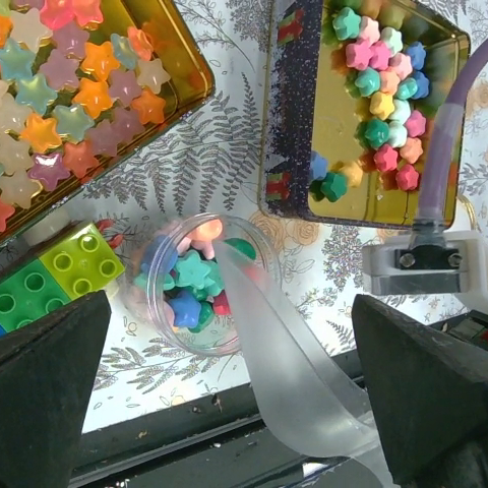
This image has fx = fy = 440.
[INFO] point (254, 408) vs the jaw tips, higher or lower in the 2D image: lower
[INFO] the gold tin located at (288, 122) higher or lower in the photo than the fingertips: higher
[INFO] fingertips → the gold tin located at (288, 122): 189 millimeters
